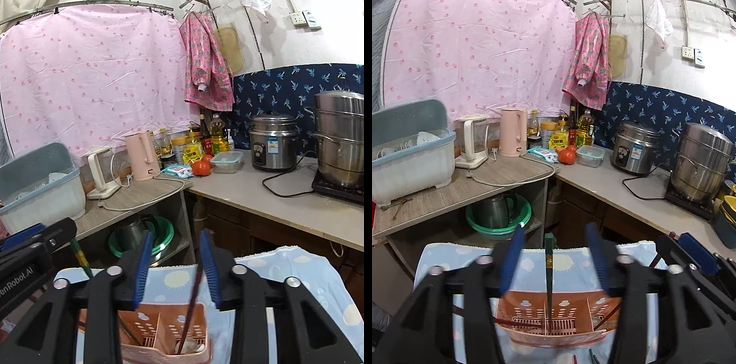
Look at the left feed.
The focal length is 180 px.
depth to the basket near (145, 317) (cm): 21.2
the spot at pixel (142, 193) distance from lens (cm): 77.7
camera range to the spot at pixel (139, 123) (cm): 100.8
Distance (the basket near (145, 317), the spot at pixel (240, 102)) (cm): 122.1
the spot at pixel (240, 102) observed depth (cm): 108.8
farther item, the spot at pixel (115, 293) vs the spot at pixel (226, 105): spot at pixel (226, 105)
